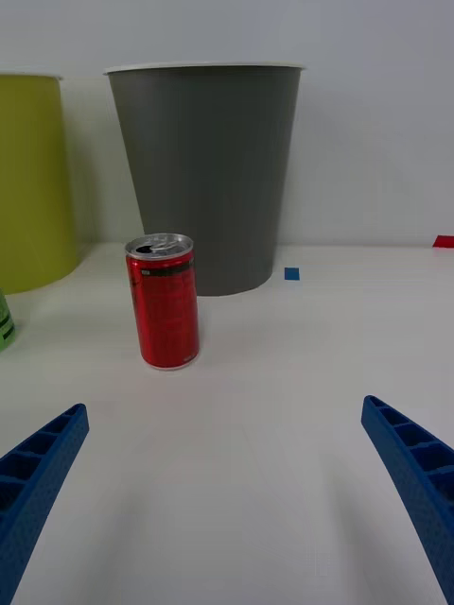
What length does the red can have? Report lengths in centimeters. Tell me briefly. Roughly 11.4 cm at its longest.
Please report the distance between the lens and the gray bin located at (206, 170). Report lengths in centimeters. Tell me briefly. 35.8 cm, roughly.
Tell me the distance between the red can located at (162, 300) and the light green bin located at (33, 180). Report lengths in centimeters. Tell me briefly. approx 24.3 cm
